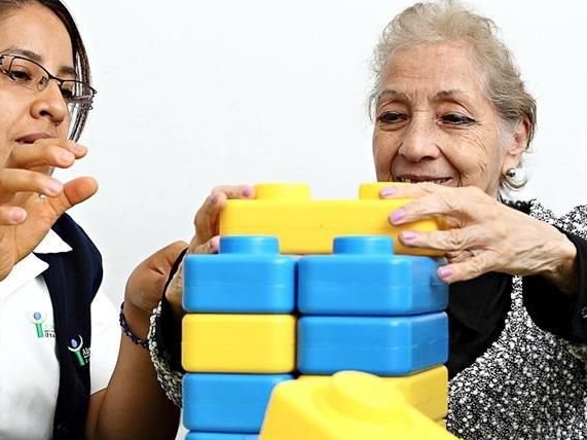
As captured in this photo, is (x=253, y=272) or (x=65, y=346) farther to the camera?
(x=65, y=346)

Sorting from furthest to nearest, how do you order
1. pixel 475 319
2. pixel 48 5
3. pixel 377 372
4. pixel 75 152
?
pixel 48 5
pixel 475 319
pixel 75 152
pixel 377 372

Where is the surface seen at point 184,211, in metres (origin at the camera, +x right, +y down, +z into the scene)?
(-0.23, -0.02, 2.34)

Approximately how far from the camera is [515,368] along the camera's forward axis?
155cm

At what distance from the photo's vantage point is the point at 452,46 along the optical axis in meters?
1.76

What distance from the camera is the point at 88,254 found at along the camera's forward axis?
1.89 meters

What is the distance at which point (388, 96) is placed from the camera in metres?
1.77

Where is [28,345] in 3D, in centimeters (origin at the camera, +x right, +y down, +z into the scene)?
(-40, 19, 170)

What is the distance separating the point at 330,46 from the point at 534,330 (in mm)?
940

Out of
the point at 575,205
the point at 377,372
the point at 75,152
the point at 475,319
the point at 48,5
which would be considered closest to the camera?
the point at 377,372

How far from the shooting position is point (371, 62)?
6.48 ft

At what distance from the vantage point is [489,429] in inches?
60.2

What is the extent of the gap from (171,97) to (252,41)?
8.1 inches

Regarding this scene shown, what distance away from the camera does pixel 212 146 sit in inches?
91.8

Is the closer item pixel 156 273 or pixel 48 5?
pixel 156 273

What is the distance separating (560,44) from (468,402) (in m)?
0.96

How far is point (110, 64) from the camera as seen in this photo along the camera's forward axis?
2.37 m

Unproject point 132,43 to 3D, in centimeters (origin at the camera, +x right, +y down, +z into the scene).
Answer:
(-34, -37, 237)

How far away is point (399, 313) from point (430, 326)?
0.07 m

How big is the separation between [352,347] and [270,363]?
2.9 inches

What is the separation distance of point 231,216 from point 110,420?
74 centimetres

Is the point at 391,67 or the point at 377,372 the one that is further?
the point at 391,67

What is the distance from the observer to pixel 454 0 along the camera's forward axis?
186 centimetres
